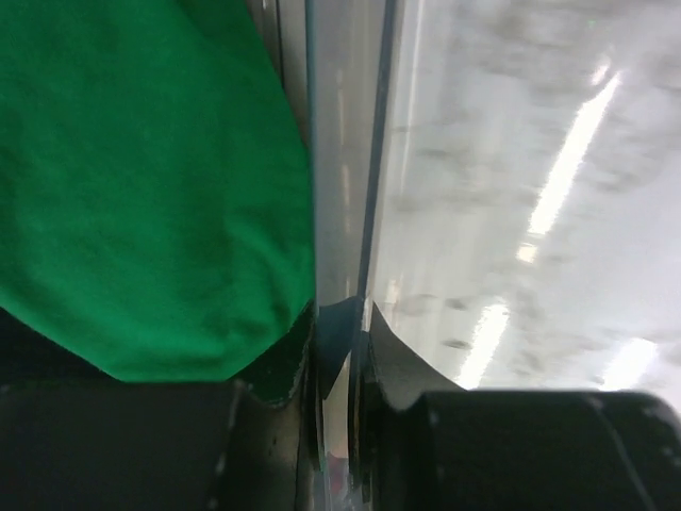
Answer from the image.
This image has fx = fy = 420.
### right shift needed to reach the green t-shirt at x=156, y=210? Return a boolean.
False

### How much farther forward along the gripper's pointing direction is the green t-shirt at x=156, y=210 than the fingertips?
34 millimetres from the fingertips.

